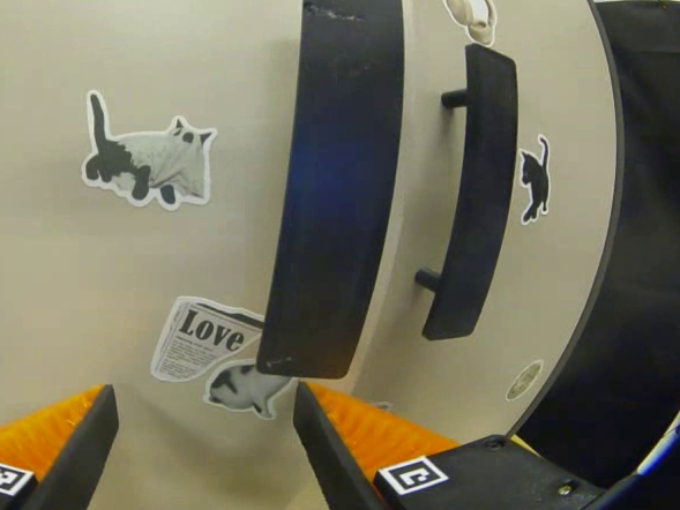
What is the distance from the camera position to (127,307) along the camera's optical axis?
13.0cm

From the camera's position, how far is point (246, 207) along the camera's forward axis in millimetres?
132

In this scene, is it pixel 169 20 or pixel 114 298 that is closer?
pixel 169 20

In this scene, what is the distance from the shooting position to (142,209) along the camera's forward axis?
120 millimetres

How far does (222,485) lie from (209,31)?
27.5 cm

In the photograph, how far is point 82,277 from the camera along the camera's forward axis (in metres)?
0.120

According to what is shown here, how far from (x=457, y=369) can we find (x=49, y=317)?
0.703ft

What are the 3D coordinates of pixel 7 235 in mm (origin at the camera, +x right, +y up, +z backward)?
(-131, 5, -104)

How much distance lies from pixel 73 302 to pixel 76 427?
6.1 centimetres

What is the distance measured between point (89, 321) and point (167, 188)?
0.245 ft

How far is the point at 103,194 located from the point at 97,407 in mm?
97

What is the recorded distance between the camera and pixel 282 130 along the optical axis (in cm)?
12.7

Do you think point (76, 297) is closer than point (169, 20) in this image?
No

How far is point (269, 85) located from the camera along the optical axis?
0.393 ft

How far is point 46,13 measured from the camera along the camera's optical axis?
8.0 cm

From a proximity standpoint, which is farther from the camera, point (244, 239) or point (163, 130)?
point (244, 239)

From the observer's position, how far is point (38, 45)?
0.275 feet

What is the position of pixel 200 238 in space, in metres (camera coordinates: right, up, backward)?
(-0.052, 0.007, -0.130)

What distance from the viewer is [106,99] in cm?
10.2

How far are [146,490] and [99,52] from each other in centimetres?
28.5

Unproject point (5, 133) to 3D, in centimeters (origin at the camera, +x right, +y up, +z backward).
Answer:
(-12.5, 5.3, -9.1)
